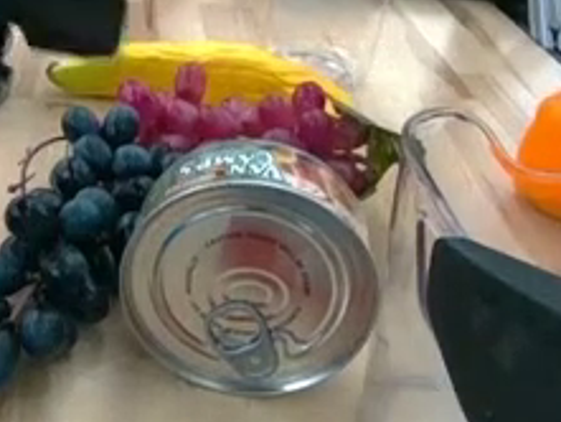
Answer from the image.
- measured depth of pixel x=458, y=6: 756 mm
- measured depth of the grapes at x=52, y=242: 297 mm
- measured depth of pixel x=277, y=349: 291 mm
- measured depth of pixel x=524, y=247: 430 mm
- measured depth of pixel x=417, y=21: 704 mm
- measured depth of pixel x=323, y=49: 552 mm
